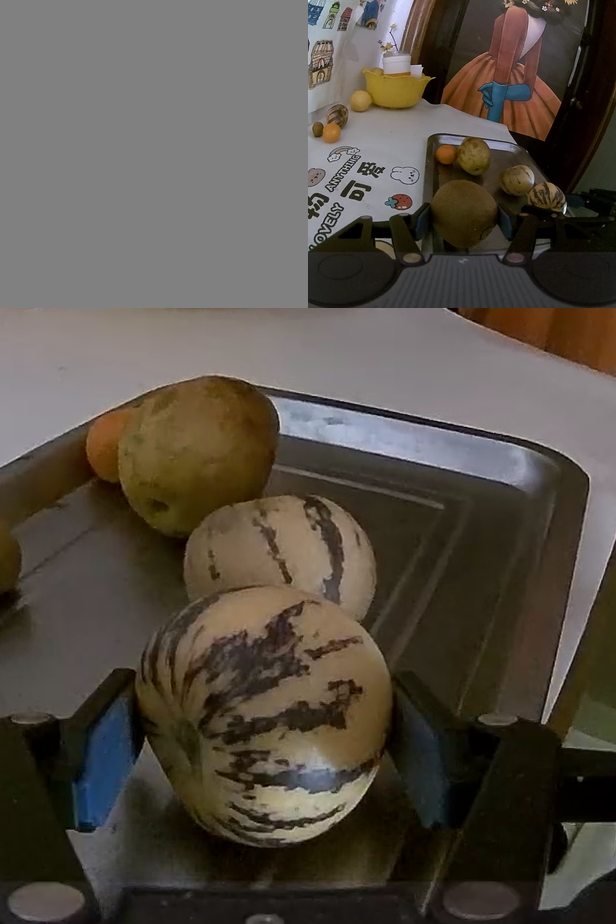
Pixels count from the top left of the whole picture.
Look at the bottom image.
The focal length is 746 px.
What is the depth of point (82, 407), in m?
0.36
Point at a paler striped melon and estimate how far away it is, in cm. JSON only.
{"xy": [278, 556], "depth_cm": 18.0}
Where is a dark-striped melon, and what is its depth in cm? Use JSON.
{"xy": [266, 728], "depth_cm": 11.5}
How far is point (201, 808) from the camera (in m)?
0.12
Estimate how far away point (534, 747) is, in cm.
8.6
